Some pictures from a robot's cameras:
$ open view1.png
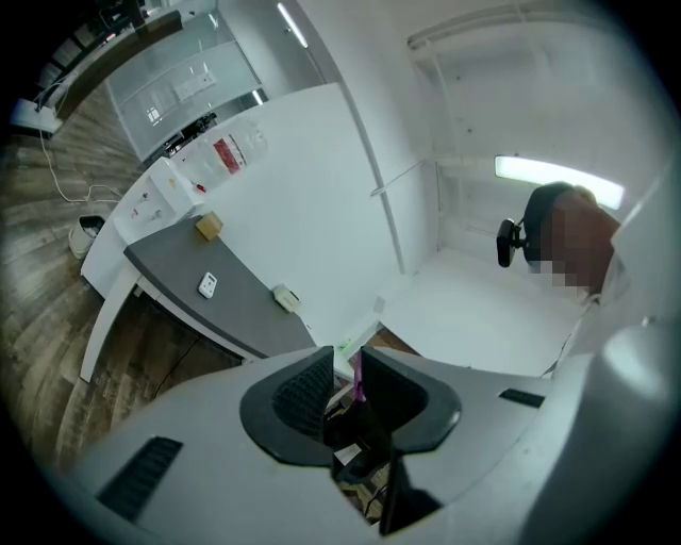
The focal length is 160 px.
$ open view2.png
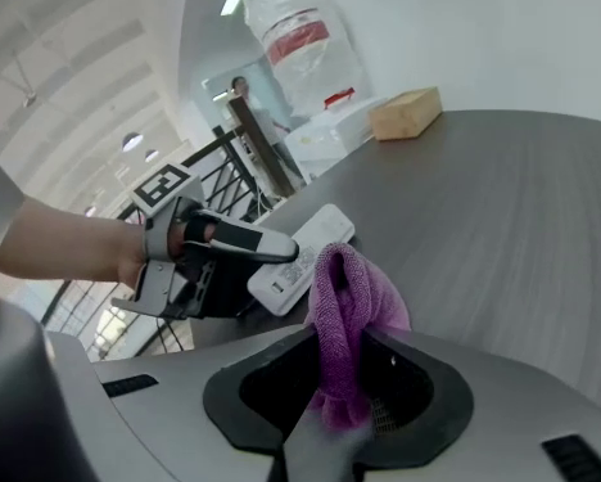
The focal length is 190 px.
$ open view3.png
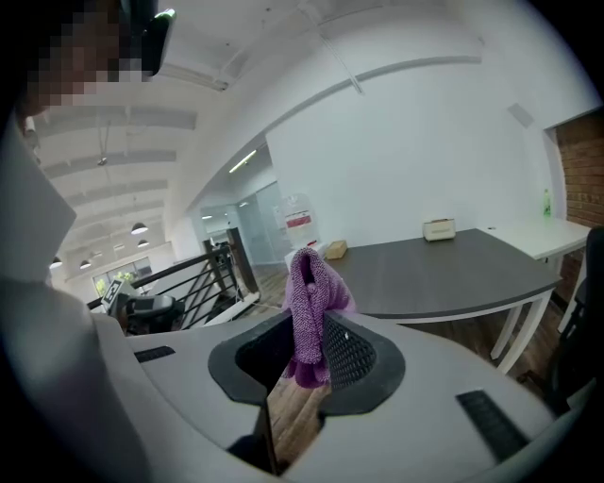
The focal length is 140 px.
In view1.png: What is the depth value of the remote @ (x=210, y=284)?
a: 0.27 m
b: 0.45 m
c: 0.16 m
b
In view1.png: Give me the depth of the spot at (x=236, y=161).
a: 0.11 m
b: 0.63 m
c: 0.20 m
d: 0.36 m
b
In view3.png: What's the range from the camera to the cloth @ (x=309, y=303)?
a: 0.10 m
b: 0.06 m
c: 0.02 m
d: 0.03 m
a
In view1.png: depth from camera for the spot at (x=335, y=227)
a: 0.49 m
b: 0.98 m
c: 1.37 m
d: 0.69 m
c
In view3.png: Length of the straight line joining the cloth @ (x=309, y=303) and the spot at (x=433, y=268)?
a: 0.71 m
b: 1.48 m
a
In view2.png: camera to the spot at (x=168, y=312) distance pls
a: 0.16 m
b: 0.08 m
a
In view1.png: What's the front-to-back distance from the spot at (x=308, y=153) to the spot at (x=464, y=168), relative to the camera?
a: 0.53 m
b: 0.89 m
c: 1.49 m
a
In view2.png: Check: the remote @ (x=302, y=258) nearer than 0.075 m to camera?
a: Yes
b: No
b
